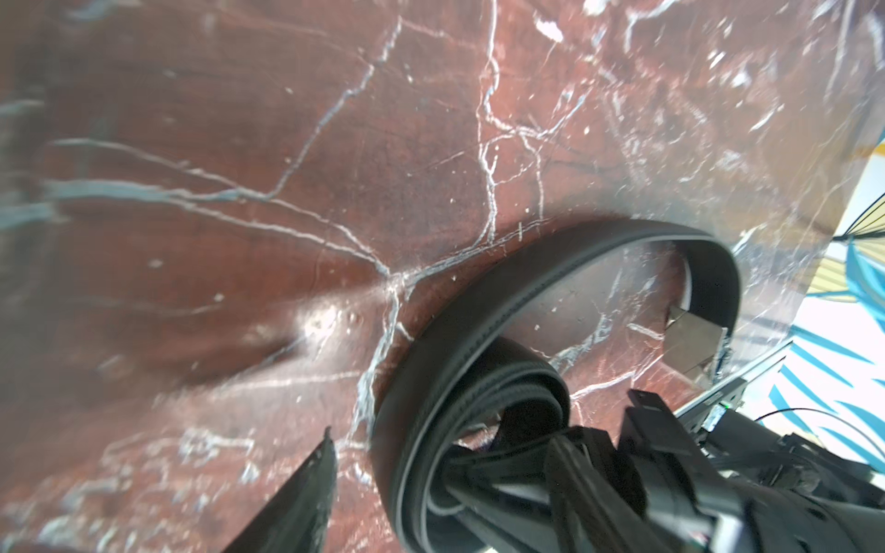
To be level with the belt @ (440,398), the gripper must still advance 0.028m.
